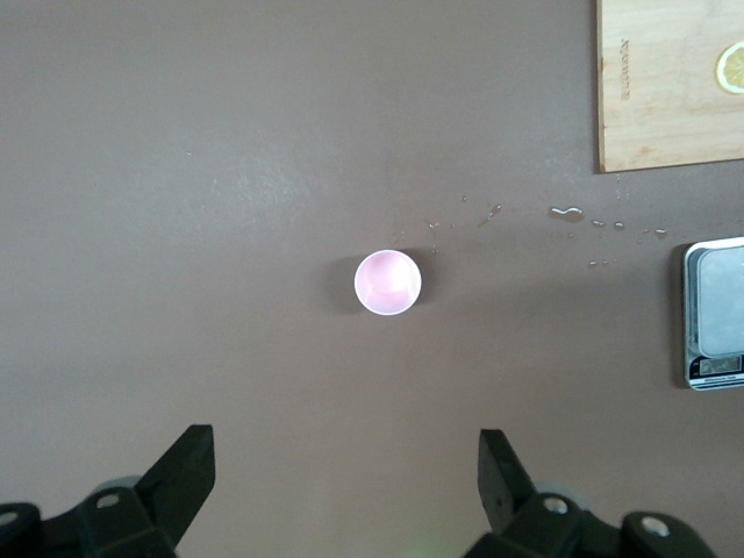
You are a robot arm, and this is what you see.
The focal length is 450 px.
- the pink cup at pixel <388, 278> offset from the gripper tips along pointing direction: 0.443m
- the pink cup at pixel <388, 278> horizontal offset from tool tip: Right by 0.027m
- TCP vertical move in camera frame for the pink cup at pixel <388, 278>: Up
